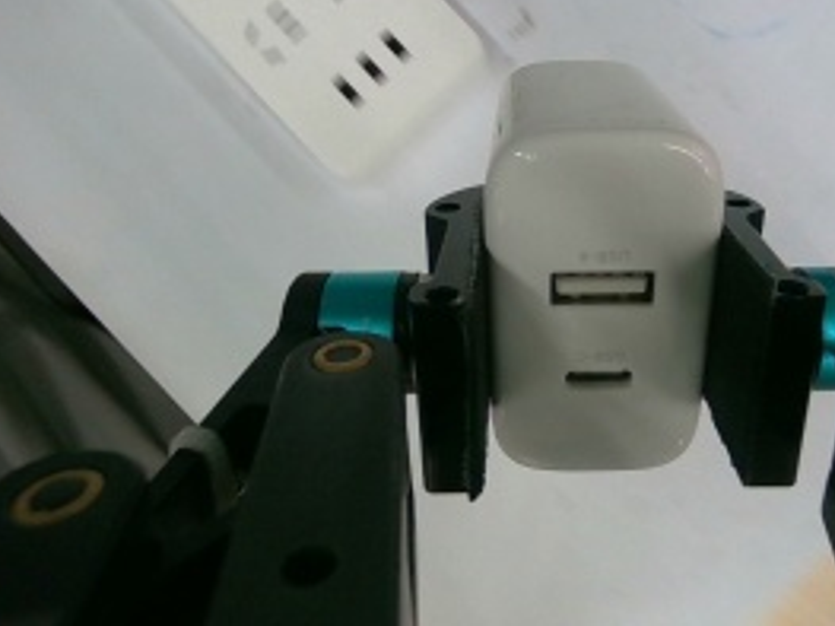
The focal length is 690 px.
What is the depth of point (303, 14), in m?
0.298
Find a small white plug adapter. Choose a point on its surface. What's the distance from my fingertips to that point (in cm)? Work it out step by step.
Where the fingertips would meet: pixel (574, 284), depth: about 11.2 cm
Small white plug adapter: pixel (601, 192), depth: about 9.2 cm
Forward = object depth - fingertip depth = 9.2 - 11.2 = -2.0 cm
Right of the fingertips: about 0.2 cm
Down from the fingertips: about -1.3 cm
Distance = sqrt(forward^2 + right^2 + down^2) = sqrt((-2.0)^2 + 0.2^2 + (-1.3)^2) = 2.4 cm
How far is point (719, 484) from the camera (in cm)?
32.6
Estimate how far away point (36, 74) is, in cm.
32.3
